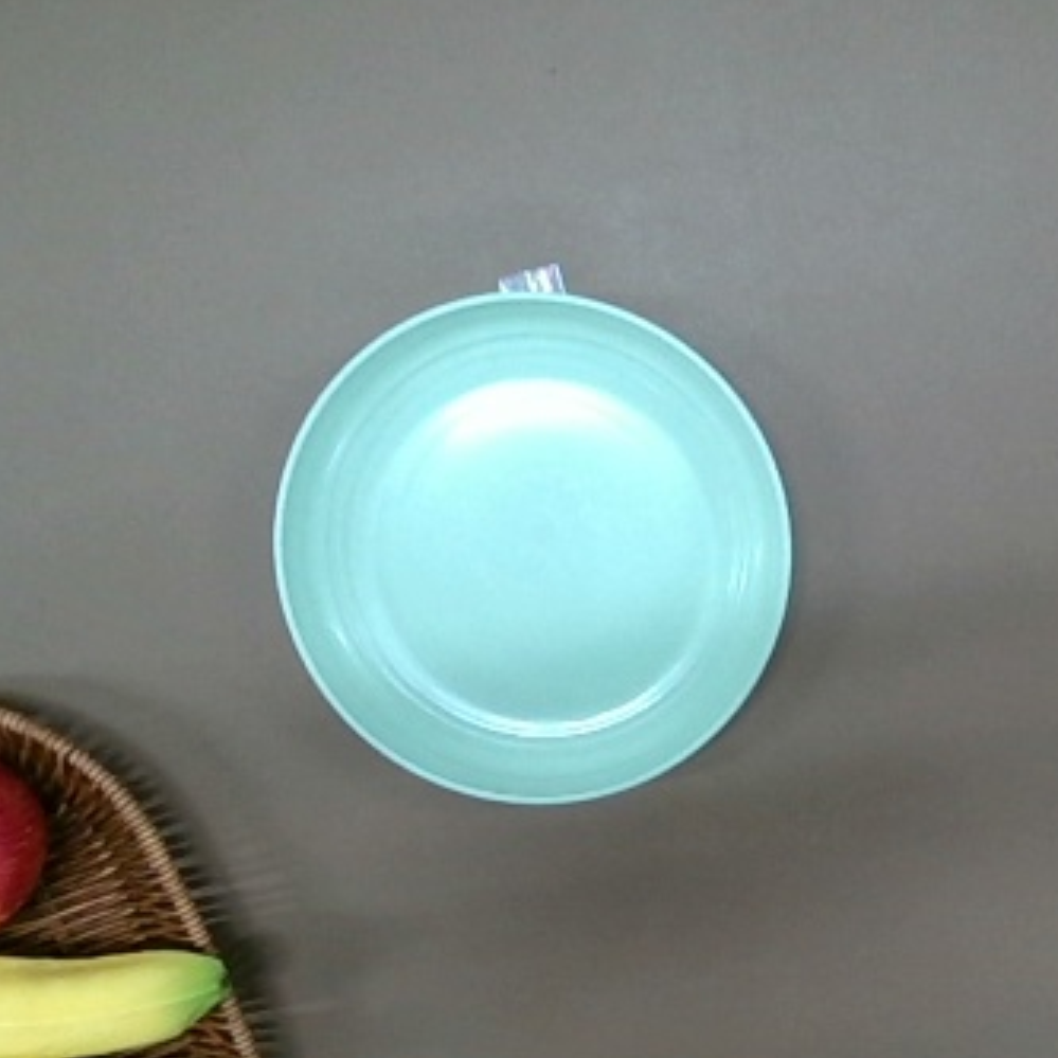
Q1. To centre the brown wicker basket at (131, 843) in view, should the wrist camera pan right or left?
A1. left

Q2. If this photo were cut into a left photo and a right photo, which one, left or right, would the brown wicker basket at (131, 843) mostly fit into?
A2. left

